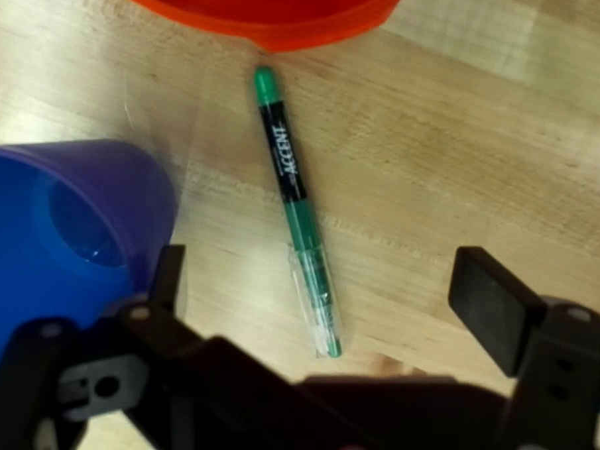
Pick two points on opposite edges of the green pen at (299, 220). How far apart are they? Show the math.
Physical size ≈ 13.1 cm
Edges: (267, 66), (329, 357)
Size in pixels = sqrt((329 - 267)^2 + (357 - 66)^2) = 298 px
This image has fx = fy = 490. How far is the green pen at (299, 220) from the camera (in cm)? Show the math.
Depth = focal length * physical size / size in pixels = 490 * 13.1 / 298 = 21.5 cm
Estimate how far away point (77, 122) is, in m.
0.219
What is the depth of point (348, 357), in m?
0.233
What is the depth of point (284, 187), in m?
0.203
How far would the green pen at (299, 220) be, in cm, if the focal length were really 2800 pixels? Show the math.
Depth = focal length * physical size / size in pixels = 2800 * 13.1 / 298 = 123.1 cm
